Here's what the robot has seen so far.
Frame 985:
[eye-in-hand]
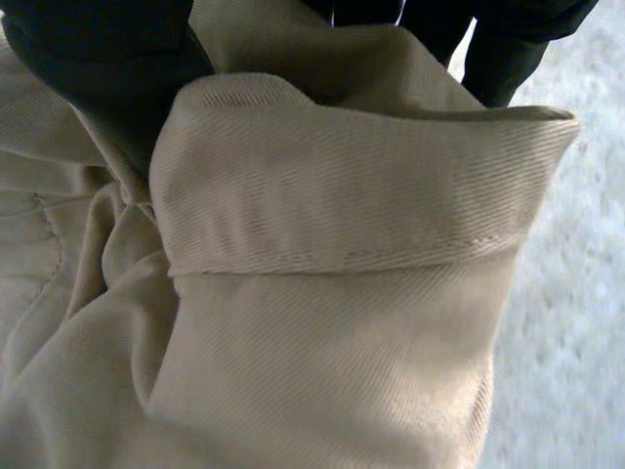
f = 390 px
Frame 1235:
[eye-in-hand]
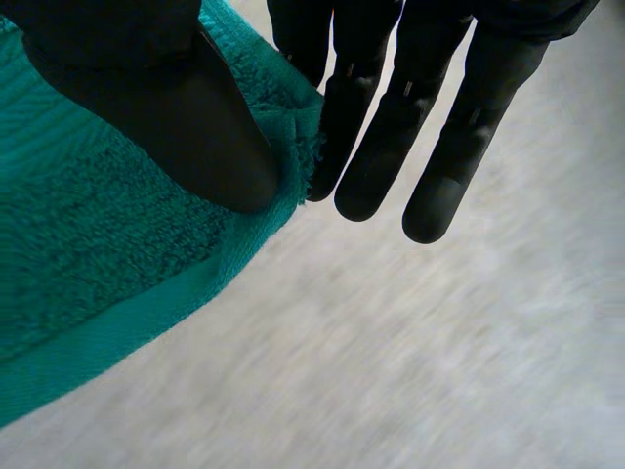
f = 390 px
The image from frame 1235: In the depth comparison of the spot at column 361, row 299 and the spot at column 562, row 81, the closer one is the spot at column 361, row 299.
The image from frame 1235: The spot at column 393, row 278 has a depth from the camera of 64 cm.
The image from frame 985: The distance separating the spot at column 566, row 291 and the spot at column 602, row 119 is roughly 32 cm.
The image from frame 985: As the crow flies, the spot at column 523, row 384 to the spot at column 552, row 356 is 5 cm.
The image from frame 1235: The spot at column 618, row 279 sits 84 cm from the camera.
